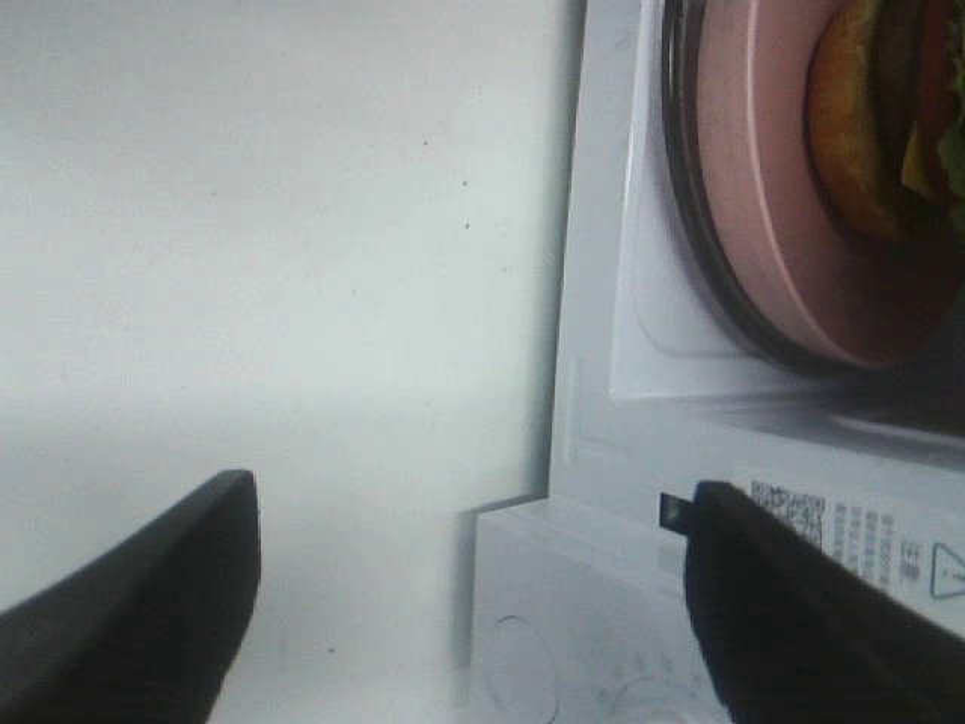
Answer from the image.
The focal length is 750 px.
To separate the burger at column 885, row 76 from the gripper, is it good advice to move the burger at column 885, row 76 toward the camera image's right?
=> Yes.
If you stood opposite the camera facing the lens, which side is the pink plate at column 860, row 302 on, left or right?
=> Left.
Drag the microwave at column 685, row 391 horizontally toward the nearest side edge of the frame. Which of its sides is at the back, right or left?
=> Left.
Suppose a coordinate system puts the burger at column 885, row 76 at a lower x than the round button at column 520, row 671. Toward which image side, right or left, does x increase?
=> Left.
